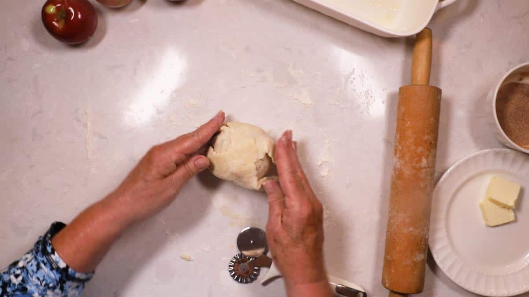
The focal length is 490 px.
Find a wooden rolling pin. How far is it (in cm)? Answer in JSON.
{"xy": [411, 176], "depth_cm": 61.0}
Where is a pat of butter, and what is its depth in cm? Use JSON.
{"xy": [503, 192], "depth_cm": 64.4}
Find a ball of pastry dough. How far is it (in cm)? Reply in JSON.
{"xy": [243, 155], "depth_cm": 59.1}
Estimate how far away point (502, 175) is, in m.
0.662
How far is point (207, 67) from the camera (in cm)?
67.0
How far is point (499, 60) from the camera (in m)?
0.698
